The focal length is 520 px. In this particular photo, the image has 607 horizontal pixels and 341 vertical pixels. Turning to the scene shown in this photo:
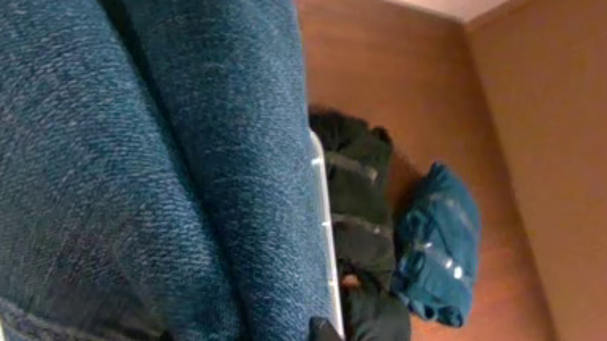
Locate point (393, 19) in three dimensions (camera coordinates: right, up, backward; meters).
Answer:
(0.144, 0.244, -0.846)

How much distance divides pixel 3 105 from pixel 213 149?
0.037 m

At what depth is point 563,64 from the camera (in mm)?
907

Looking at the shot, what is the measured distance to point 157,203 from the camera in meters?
0.084

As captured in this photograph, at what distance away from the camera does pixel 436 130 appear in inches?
33.01

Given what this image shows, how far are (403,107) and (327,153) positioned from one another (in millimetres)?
242

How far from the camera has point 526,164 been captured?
3.121 feet

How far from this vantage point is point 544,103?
3.051 feet

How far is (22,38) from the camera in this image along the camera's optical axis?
0.277 ft

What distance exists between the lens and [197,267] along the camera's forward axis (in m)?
0.083

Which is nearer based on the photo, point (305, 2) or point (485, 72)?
point (305, 2)

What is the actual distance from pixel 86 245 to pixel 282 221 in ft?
0.114

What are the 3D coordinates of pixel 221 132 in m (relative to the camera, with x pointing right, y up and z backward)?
(-0.015, 0.007, -0.093)

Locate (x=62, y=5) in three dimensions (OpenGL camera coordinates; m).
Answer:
(-0.044, 0.030, -0.089)

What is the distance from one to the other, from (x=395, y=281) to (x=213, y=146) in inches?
24.15

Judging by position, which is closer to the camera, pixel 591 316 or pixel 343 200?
pixel 343 200

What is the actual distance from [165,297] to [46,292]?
0.029 metres

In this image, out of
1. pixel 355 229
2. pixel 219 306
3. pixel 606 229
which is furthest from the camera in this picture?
pixel 606 229

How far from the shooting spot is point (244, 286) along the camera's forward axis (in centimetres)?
8.5

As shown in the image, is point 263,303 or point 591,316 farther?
point 591,316

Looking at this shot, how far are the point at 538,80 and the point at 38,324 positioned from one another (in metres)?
0.973

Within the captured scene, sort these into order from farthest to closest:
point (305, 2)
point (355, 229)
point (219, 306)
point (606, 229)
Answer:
point (606, 229)
point (305, 2)
point (355, 229)
point (219, 306)

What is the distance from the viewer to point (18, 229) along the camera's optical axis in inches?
3.56
